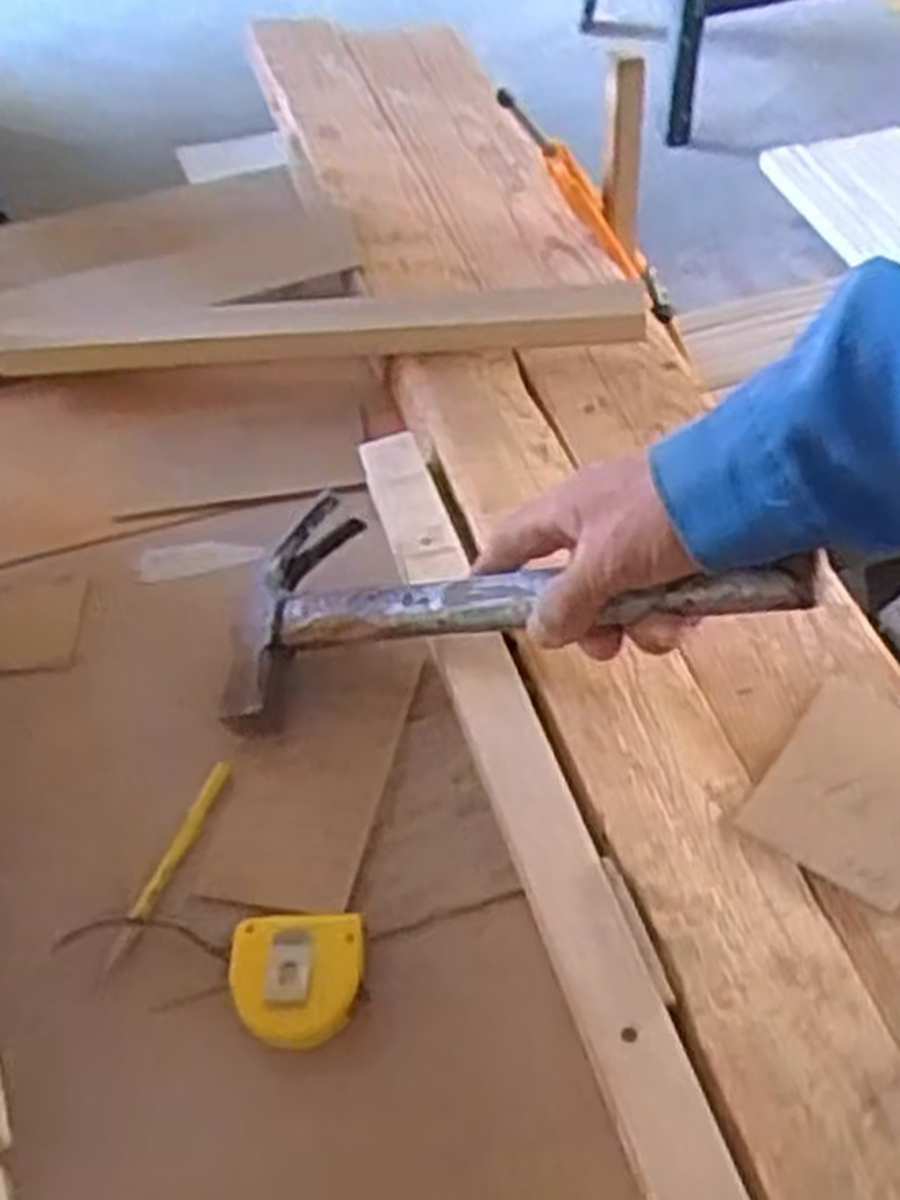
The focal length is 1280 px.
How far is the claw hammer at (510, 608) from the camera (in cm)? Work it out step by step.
Edge pixels: (223, 690), (819, 559)
Real size across the view ~ 28.6 cm
Apparent size = sqrt((819 - 223)**2 + (690 - 559)**2) = 610 px
Distance = focal length * real size / apparent size = 1280 * 28.6 / 610 = 60.0 cm
